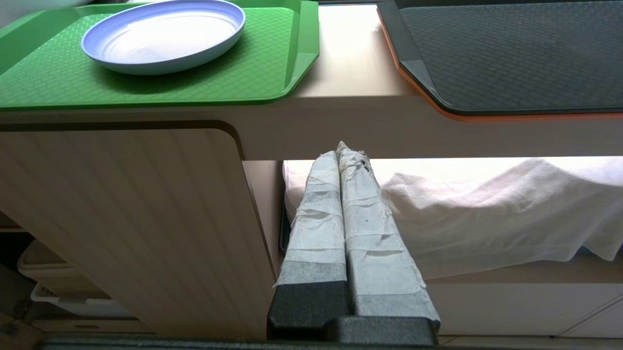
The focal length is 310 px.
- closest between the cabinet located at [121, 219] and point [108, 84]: point [108, 84]
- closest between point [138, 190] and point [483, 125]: point [483, 125]
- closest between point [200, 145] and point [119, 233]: point [200, 145]
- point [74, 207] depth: 18.6 inches
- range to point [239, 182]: 16.5 inches
